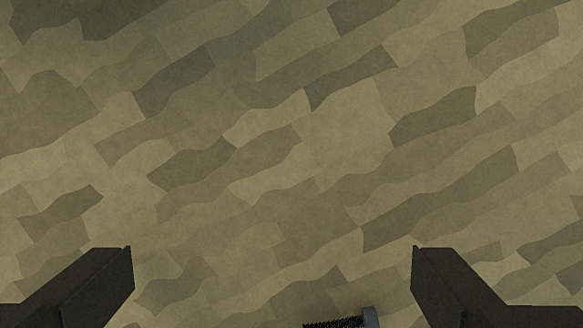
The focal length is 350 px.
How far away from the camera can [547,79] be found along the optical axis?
4.77 inches

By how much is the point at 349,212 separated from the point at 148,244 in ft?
0.249

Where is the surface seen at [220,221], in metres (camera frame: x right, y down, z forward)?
(-0.026, 0.021, 0.130)

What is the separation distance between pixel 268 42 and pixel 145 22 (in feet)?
0.133

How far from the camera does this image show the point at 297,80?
0.393ft

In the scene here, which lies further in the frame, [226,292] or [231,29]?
[226,292]

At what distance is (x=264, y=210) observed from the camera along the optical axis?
0.130 metres

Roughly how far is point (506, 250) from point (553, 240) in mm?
18

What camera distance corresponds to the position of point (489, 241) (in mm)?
134

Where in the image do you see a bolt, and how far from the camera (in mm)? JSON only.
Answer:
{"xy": [353, 322], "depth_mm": 133}

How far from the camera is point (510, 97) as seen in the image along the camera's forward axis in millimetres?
122

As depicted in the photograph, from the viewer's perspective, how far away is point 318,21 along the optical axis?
11.6 centimetres

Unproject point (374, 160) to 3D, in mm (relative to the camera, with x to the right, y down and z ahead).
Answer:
(30, -1, 126)

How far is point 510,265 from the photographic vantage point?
0.136 metres

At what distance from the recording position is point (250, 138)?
12.4cm

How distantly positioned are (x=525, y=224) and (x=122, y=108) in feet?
0.499
